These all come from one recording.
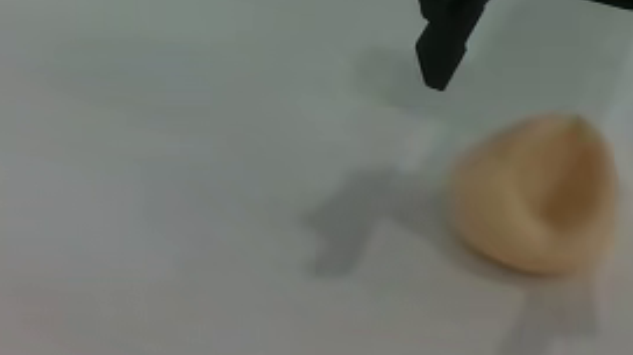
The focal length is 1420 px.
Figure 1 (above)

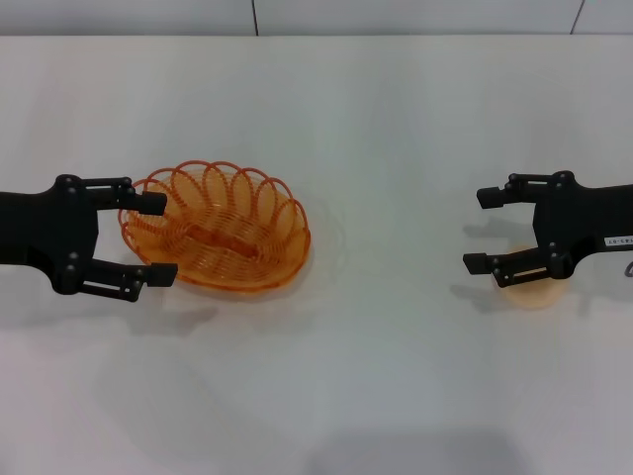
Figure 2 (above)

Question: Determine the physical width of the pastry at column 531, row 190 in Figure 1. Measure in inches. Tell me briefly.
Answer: The pastry at column 531, row 190 in Figure 1: about 2.2in.

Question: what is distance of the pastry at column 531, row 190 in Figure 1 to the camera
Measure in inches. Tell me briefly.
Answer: Roughly 19.0in from the viewpoint.

